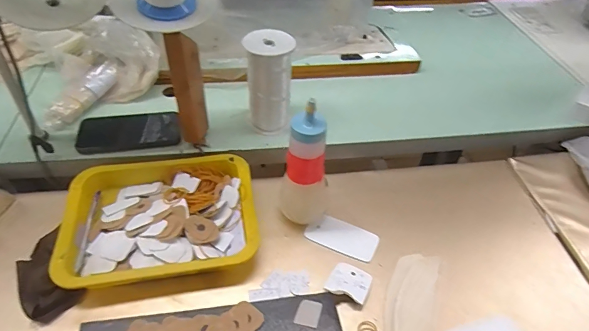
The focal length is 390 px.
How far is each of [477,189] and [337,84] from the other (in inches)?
13.43

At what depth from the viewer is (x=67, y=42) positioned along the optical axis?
0.726 meters

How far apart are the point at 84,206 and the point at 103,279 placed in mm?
130

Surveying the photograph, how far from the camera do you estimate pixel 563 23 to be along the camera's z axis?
1.006 m

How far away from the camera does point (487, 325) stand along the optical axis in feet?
1.608

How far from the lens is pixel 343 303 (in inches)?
19.81

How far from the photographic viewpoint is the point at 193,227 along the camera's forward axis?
0.539 meters

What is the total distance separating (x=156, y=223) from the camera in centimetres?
53.9

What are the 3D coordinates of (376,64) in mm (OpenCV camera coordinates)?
(167, -207, 799)

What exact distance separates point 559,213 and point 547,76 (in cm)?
41.4

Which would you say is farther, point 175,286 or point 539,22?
point 539,22

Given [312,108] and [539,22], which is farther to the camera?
[539,22]

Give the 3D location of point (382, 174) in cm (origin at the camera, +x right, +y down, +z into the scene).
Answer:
(14.7, 1.5, 65.3)

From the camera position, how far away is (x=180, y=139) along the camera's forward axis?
645mm

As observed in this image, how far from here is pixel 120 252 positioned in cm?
51.7

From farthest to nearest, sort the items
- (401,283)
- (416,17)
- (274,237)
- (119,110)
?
1. (416,17)
2. (119,110)
3. (274,237)
4. (401,283)

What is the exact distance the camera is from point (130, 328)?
445 millimetres

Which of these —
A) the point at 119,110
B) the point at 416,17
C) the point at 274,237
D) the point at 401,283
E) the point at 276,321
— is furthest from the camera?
the point at 416,17

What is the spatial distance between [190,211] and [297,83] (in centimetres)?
35.9

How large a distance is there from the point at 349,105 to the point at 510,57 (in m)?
0.424

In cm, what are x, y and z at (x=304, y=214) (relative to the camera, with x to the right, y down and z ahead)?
(1.6, 7.4, 59.6)

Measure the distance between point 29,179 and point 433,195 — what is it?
65.3 centimetres
